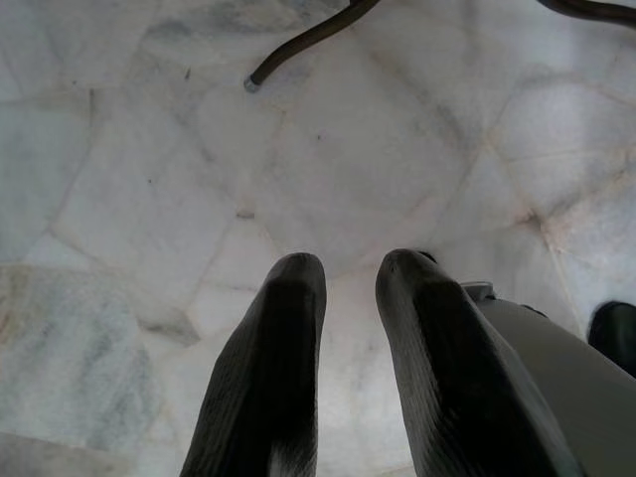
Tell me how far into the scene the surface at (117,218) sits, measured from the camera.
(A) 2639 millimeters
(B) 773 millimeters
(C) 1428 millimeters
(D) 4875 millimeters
(B)

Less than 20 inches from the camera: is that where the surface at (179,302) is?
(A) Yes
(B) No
(B)

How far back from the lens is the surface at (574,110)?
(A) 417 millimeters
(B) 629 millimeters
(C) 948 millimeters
(B)

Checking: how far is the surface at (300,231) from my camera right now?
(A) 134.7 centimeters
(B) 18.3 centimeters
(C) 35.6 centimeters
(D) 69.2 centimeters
(D)

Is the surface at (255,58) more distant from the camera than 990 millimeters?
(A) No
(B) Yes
(A)

